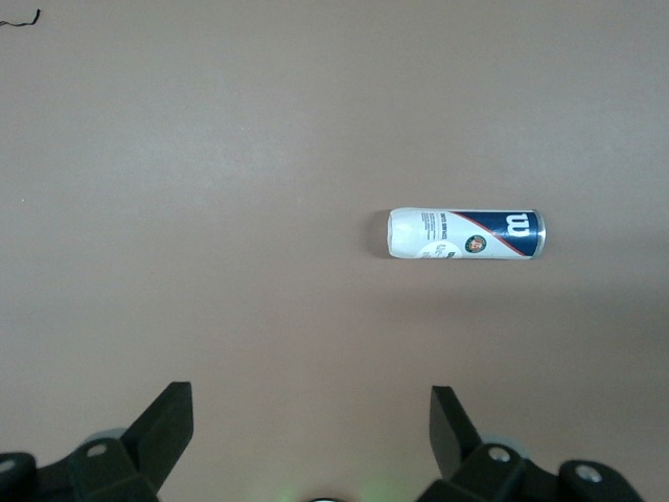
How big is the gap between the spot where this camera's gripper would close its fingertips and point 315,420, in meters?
0.571

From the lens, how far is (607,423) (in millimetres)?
686

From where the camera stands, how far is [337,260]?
2.127 feet

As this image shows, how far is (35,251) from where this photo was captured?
649mm

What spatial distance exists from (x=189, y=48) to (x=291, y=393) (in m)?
0.567

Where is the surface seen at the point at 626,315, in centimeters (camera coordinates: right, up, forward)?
(47.4, -9.8, 65.8)

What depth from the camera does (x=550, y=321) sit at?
2.169 feet

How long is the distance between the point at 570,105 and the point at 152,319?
2.430 feet

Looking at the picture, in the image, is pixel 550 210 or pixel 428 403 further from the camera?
pixel 428 403

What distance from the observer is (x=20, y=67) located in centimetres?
60.7

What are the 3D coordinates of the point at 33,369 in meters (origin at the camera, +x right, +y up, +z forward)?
(-0.514, -0.193, 0.679)

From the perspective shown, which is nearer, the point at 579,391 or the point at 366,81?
the point at 366,81

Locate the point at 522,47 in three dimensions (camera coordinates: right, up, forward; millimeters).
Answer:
(274, 309, 597)

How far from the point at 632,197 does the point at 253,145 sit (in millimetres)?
598

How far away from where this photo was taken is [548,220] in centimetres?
63.7

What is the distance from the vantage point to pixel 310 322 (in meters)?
0.664

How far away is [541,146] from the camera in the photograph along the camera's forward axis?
62.0 cm

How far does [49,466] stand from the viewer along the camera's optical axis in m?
0.106

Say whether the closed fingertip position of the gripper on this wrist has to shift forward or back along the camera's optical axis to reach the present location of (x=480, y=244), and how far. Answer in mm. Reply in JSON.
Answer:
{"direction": "forward", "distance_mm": 406}

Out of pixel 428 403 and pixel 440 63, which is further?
pixel 428 403

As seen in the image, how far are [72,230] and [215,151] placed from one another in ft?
0.874

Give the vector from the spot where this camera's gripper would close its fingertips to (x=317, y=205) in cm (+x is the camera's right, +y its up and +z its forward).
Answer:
(-2.2, 14.0, 47.1)

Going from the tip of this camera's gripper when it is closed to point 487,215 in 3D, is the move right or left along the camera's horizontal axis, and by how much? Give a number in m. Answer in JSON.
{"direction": "right", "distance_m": 0.224}

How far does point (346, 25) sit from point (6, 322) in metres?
0.725

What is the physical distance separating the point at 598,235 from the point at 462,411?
2.102 ft
